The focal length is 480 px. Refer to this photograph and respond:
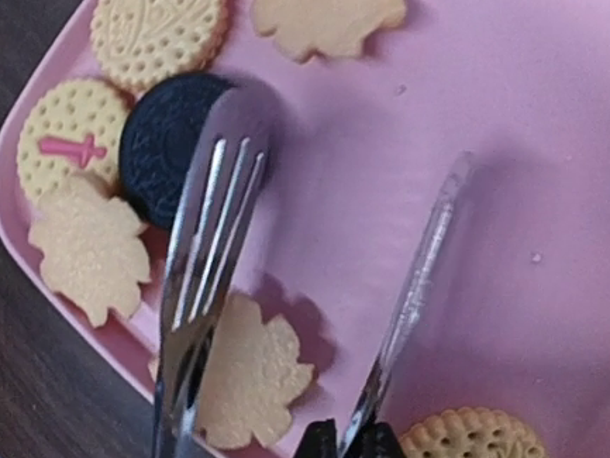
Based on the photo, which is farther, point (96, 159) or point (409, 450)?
point (96, 159)

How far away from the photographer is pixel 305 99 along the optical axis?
0.134m

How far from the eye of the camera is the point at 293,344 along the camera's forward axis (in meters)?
0.127

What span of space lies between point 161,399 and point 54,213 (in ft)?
0.213

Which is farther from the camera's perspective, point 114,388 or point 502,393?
point 114,388

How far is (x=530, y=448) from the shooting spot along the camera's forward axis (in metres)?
0.110

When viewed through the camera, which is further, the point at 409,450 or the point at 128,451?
the point at 128,451

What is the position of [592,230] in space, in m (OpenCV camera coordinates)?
(0.080, 0.002, 0.117)

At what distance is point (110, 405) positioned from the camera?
0.147 meters

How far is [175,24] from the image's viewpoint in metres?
0.132

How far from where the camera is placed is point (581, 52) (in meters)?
0.118

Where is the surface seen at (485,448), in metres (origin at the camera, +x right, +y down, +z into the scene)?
(0.046, 0.059, 0.111)

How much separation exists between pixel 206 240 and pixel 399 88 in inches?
2.66

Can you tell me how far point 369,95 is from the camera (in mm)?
131

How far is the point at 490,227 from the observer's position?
123mm

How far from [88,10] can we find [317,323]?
128 mm

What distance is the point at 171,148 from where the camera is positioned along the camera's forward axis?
0.417 ft

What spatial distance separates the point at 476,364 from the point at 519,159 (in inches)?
2.28

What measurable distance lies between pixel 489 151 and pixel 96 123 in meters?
0.119

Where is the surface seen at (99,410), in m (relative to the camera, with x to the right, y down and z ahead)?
(-0.072, 0.064, 0.148)

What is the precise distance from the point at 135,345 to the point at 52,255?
0.122 ft
